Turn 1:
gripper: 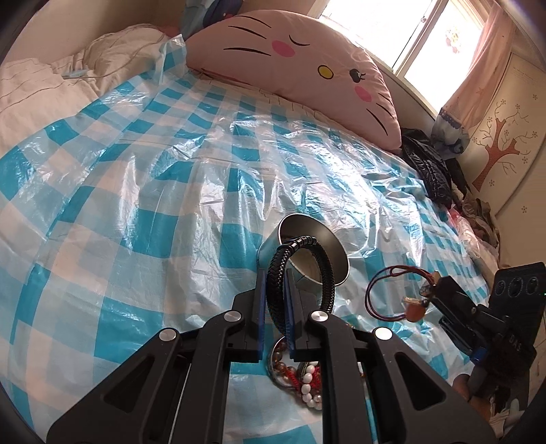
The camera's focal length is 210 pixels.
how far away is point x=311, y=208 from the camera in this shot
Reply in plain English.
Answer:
Looking through the camera, point x=311, y=208 is about 345 millimetres away.
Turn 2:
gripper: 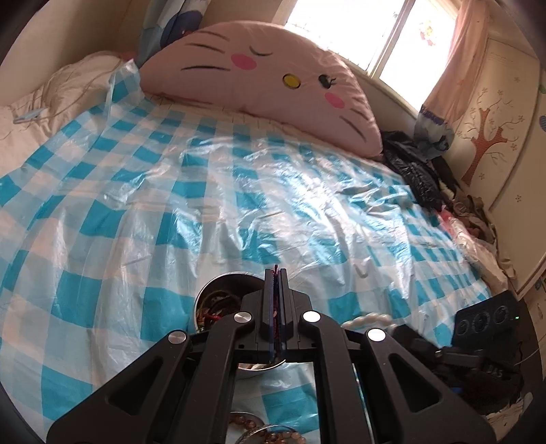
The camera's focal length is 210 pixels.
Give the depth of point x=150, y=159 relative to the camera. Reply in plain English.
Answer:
The depth of point x=150, y=159 is 360 millimetres.
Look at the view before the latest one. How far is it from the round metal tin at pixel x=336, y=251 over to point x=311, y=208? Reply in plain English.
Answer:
Taking depth into account, the round metal tin at pixel x=336, y=251 and point x=311, y=208 are 108 millimetres apart.
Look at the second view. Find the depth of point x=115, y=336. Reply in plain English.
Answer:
Point x=115, y=336 has a depth from the camera of 127 millimetres.
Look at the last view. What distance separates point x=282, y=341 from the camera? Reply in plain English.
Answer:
In camera coordinates, point x=282, y=341 has a depth of 71 millimetres.
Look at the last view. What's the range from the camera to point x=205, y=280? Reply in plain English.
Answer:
The depth of point x=205, y=280 is 221 millimetres.
